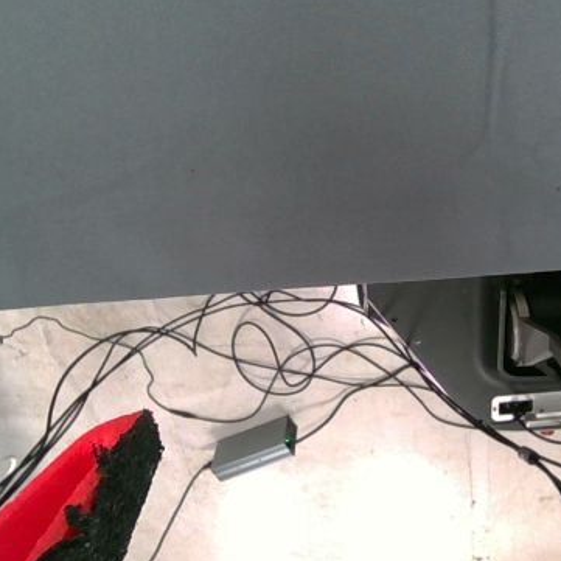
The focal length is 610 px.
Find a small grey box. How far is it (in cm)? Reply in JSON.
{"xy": [252, 448], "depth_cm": 144.1}
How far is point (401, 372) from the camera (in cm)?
141.9
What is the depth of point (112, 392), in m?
1.440
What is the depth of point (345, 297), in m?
1.299
